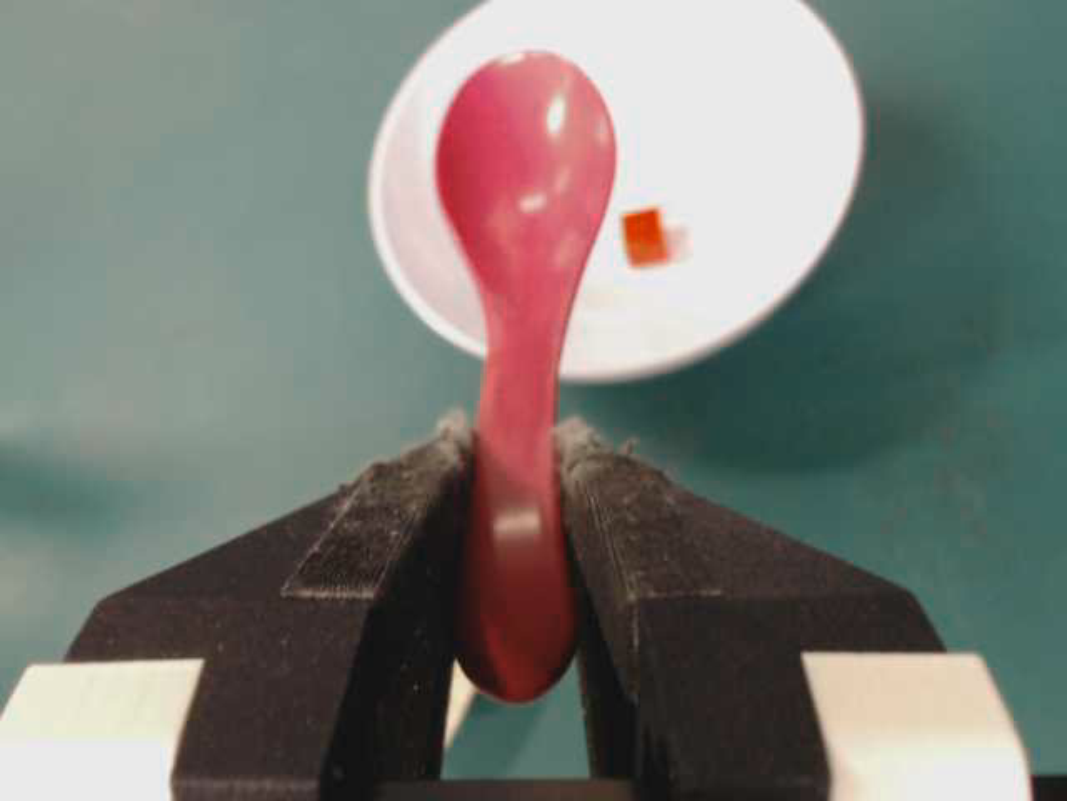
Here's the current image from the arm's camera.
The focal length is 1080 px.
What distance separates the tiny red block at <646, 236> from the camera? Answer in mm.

375 mm

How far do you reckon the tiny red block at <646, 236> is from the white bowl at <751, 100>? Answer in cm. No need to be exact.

6 cm

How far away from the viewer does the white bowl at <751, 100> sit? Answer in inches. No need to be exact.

14 in

